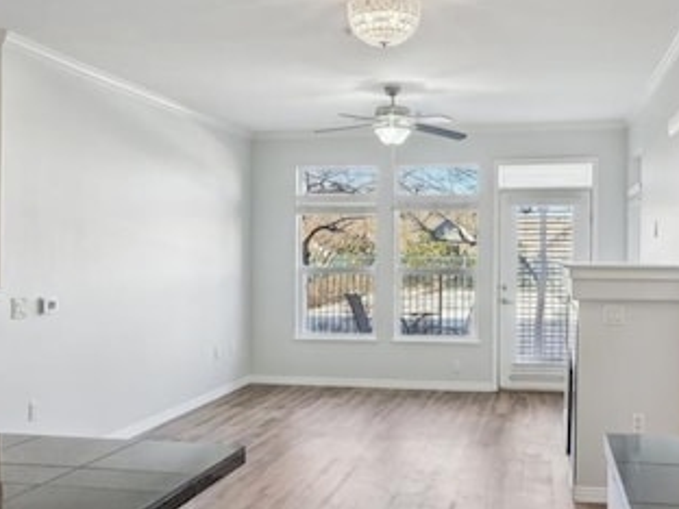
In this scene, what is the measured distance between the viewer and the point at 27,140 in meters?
4.52

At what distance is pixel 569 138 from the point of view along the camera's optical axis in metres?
7.01

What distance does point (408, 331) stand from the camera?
7.47 m

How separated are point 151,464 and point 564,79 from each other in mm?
4459

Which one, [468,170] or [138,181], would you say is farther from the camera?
[468,170]

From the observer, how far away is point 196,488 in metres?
1.47

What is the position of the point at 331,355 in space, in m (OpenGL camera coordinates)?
(-0.06, -1.04, -7.61)

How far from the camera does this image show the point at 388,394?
7075 millimetres

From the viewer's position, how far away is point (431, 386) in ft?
24.1

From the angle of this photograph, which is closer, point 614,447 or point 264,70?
point 614,447

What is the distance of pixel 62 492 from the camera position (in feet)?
4.54

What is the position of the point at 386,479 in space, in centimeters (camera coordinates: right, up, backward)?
(29, -136, -443)

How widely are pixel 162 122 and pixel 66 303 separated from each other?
1.86 metres

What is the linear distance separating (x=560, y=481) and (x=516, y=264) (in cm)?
318

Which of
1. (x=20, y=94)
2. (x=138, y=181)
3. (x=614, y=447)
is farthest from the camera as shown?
(x=138, y=181)

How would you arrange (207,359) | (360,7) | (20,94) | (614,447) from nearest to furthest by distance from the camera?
(614,447) → (360,7) → (20,94) → (207,359)

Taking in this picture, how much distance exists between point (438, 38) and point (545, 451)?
2.87 metres

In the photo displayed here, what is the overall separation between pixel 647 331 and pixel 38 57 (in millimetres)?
3933

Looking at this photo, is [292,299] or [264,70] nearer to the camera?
[264,70]

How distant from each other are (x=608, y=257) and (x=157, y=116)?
14.2 ft

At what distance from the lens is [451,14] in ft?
12.2

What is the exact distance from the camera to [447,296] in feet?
24.2

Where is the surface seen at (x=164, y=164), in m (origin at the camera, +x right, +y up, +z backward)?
(-1.42, 0.74, -6.11)
